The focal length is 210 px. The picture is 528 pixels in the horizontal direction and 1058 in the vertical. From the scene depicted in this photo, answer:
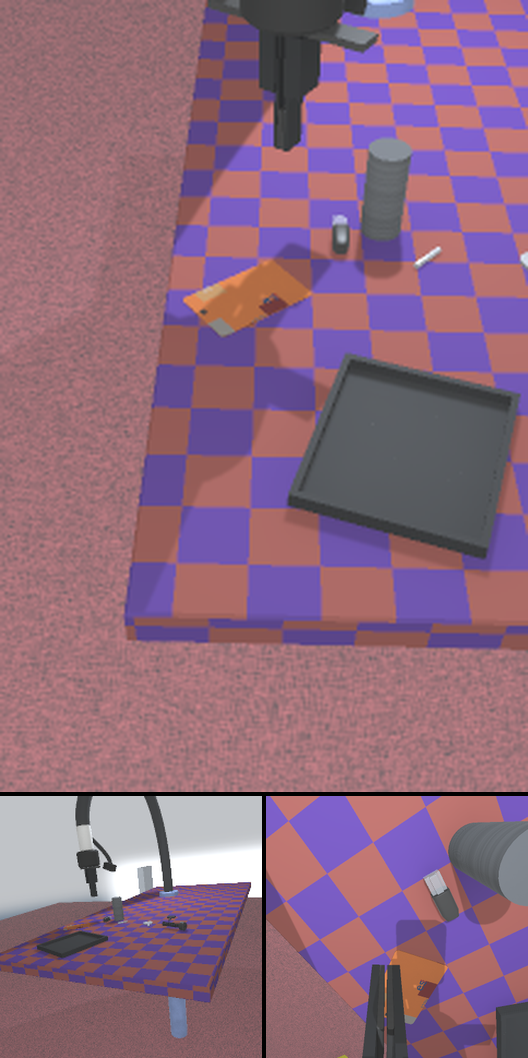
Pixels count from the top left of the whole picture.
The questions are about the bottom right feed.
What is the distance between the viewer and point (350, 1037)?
4.609ft

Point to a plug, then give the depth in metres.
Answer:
(442, 895), 0.154 metres

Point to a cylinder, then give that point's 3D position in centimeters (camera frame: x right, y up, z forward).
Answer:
(511, 858), at (4.5, 2.7, 8.5)

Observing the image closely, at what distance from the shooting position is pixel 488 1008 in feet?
0.75

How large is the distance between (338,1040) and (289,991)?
51.2 cm

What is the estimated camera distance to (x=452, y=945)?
0.19 metres

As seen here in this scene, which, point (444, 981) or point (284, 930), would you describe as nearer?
point (284, 930)

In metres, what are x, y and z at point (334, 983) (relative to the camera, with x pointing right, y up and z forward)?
(-0.063, -0.056, 0.204)

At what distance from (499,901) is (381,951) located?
0.355ft

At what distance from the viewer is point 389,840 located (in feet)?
0.49

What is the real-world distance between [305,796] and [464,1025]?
0.26 metres

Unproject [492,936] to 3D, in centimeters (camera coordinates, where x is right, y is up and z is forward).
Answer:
(8.5, -0.8, 18.9)

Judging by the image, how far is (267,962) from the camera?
1102mm

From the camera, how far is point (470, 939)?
0.19 metres

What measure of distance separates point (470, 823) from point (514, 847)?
3.01 inches

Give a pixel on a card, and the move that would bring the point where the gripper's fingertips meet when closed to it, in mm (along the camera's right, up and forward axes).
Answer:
(415, 982), offset (24, -29, 108)

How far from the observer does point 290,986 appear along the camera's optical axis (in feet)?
3.88

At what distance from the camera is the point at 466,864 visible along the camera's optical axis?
0.12 metres

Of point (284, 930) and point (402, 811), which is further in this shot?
point (284, 930)

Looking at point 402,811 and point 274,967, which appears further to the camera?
point 274,967
